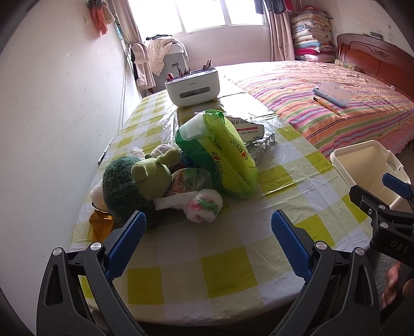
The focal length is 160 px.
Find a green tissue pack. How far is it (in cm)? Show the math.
Position in the image: (225, 158)
Opposite edges: (191, 117), (249, 195)
Span in the image = √((249 - 191)² + (195 - 117)²) = 97 px
Physical span ≈ 13.2 cm
Distance from the camera = focal length · physical span / span in the image = 160 · 13.2 / 97 = 21.8 cm
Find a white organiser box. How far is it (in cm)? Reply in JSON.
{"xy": [193, 86], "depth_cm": 50.9}
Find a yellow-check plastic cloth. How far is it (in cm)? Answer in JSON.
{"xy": [227, 264], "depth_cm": 16.7}
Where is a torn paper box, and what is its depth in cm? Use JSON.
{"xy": [246, 128], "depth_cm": 28.0}
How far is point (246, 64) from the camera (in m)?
1.207
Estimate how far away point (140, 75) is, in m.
1.391
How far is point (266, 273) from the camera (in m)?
0.146
